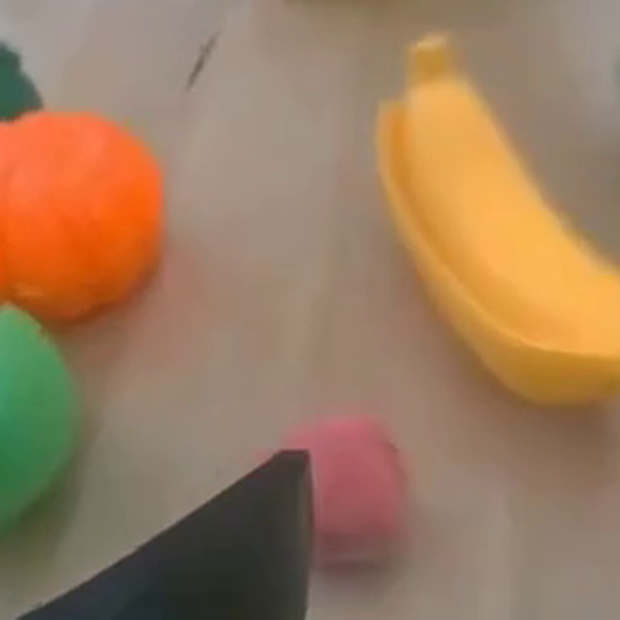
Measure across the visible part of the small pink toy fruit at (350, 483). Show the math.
Real size: about 2.9 cm
Endpoints: (333, 417), (371, 560)
Size in pixels = sqrt((371 - 333)^2 + (560 - 417)^2) = 148 px
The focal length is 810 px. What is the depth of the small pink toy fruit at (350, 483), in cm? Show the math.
Depth = focal length * real size / size in pixels = 810 * 2.9 / 148 = 15.9 cm
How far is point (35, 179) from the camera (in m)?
0.18
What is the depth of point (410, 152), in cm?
18.5
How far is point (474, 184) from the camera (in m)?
0.18
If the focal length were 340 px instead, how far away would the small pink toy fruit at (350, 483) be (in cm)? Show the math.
Depth = focal length * real size / size in pixels = 340 * 2.9 / 148 = 6.7 cm
